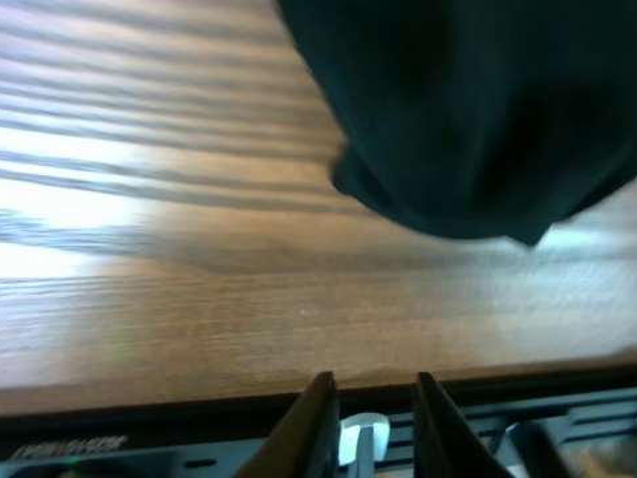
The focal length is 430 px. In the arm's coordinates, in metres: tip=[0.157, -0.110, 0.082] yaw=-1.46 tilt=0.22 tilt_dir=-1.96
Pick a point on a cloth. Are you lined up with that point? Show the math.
Cloth: at (512, 101)
Going straight down, the gripper lands at: (332, 198)
Gap right in the image ≈ 0.074 m
Gap up in the image ≈ 0.036 m
Image right, in the arm's axes = (cos(yaw), sin(yaw)) = (cos(-1.46), sin(-1.46)) = (0.111, -0.994)
Image up, in the arm's axes = (-sin(yaw), cos(yaw)) = (0.994, 0.111)
Move = gap right × image right + gap up × image up = 0.074 × (0.111, -0.994) + 0.036 × (0.994, 0.111) = (0.044, -0.070) m
Target = tip + move = (0.157, -0.110) + (0.044, -0.070) = (0.201, -0.180) m
Length of the move = √(0.044² + (-0.070)²) = 0.083 m
Lined up (within 0.02 m)? 0.083 ≥ 0.02, so no
